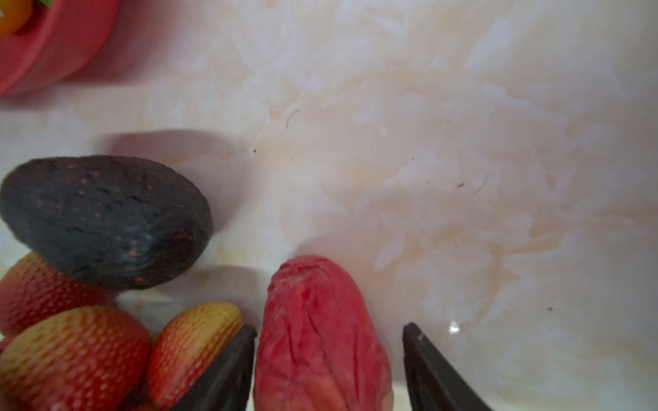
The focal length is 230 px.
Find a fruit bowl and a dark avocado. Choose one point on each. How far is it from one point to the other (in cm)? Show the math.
Fruit bowl: pixel (65, 33), depth ~ 8.8 cm
Dark avocado: pixel (113, 217), depth ~ 7.6 cm
Gap across the image ~ 7.1 cm
Depth gap = 8.8 - 7.6 = 1.2 cm
Straight-line distance = sqrt(gap across the image**2 + depth gap**2) = sqrt(7.1**2 + 1.2**2) = 7.2 cm
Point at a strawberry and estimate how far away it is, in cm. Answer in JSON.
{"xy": [197, 334], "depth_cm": 9.1}
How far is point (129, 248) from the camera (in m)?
0.08
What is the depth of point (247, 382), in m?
0.09
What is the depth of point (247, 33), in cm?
11.7
